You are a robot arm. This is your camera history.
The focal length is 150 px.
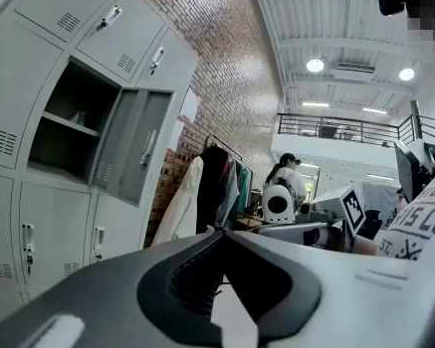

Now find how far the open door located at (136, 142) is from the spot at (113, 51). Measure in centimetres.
40.7cm
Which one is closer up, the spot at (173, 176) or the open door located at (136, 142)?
the open door located at (136, 142)
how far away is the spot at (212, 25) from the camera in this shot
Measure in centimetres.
150.6cm
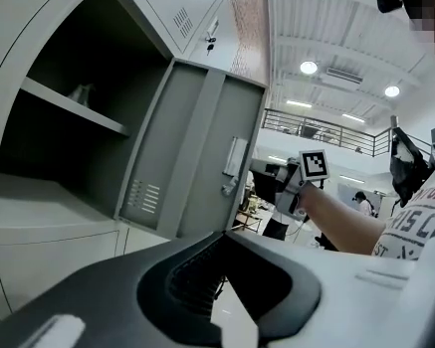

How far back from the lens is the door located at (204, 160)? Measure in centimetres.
33.2cm
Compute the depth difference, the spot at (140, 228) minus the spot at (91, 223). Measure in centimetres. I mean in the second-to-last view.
22.7cm
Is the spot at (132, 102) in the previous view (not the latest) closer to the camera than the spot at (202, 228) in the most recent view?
no
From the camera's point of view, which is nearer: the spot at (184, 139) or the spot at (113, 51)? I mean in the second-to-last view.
the spot at (113, 51)
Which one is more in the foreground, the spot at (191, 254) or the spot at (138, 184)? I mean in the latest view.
the spot at (191, 254)
